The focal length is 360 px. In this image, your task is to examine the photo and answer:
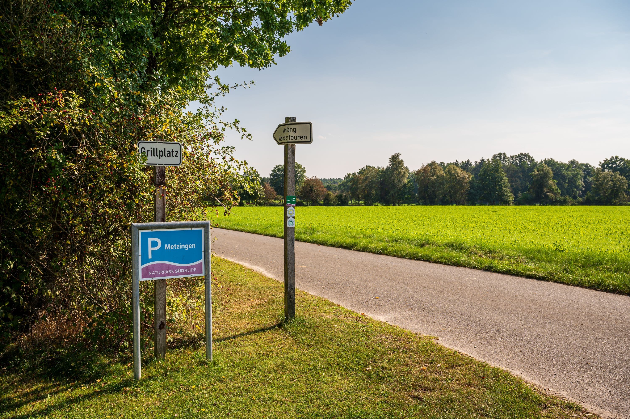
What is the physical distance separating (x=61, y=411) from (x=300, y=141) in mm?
4225

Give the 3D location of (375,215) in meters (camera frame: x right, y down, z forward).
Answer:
(6.56, 0.65, 39.19)

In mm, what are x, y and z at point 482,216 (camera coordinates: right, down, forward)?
(17439, 687, 37344)

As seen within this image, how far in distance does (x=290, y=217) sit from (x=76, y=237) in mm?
2845

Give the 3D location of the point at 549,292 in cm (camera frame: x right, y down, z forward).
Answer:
(472, 167, 723)

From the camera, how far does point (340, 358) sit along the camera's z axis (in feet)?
14.2

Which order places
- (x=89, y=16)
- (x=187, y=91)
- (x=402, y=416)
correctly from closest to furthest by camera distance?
(x=402, y=416) < (x=89, y=16) < (x=187, y=91)

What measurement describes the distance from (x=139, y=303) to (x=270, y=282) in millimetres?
4106

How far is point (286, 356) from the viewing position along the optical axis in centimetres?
444

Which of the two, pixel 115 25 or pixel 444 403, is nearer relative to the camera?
pixel 444 403

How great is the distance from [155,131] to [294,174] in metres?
2.16

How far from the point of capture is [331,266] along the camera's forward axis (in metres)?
10.1

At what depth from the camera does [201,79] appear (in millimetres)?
8570

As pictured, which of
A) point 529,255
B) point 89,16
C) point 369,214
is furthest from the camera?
point 369,214

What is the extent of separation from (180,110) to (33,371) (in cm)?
368

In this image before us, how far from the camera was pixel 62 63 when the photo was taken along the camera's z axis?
4.15m

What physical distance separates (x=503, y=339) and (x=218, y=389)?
150 inches

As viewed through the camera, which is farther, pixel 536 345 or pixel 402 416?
pixel 536 345

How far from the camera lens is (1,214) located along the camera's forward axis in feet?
14.3

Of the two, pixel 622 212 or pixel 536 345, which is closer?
pixel 536 345

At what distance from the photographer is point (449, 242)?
12570 mm

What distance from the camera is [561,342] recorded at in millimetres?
4801

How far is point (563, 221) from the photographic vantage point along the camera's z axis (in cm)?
2891
